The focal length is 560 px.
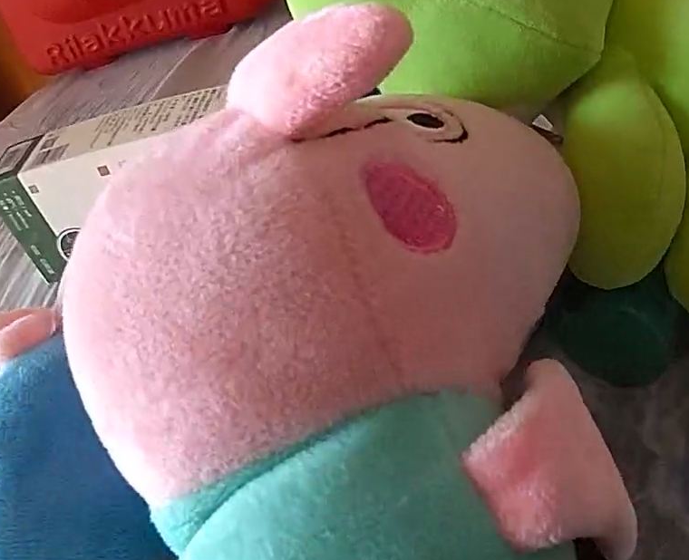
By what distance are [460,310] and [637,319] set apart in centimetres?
9.9

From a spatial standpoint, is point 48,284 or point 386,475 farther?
point 48,284

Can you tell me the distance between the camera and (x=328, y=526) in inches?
2.82

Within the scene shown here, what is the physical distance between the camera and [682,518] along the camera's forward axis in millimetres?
143

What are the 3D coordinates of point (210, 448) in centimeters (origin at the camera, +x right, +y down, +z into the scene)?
(-2.0, 2.5, 7.9)

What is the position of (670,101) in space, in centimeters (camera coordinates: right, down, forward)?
(8.8, -5.4, 13.1)

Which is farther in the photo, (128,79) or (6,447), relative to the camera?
(128,79)

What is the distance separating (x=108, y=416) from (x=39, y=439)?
0.044 m

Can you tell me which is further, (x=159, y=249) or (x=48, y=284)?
(x=48, y=284)

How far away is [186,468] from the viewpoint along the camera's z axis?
8.0 centimetres

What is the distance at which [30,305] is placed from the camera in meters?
0.278

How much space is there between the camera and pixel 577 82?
0.141 m

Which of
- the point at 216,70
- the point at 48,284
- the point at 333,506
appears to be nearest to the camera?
the point at 333,506

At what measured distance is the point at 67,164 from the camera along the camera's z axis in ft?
0.728

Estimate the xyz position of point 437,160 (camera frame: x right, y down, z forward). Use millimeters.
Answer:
(16, -22, 98)

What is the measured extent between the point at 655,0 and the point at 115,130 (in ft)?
0.691

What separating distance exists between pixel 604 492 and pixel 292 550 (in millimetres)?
54

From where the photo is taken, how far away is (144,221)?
0.274 ft

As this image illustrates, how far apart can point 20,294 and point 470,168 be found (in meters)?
0.284

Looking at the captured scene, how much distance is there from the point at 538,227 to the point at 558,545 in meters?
0.060

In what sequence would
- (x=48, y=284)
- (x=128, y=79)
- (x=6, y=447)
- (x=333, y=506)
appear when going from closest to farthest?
(x=333, y=506) → (x=6, y=447) → (x=48, y=284) → (x=128, y=79)

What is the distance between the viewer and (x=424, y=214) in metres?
0.092

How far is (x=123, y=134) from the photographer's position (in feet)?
0.726
